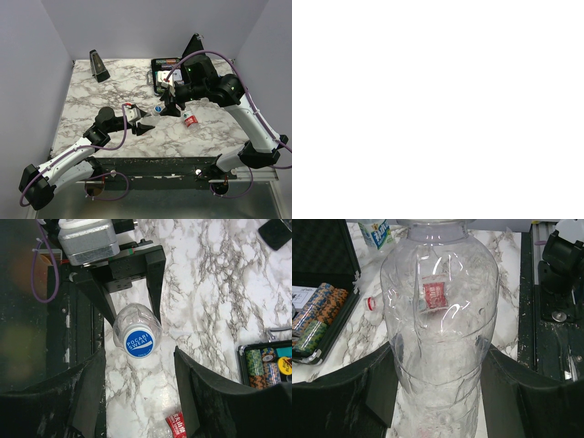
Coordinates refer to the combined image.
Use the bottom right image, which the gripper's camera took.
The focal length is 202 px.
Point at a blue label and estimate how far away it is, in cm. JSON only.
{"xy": [373, 225], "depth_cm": 47.3}
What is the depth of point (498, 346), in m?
0.406
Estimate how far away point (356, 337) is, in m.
0.440
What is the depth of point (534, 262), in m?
0.554
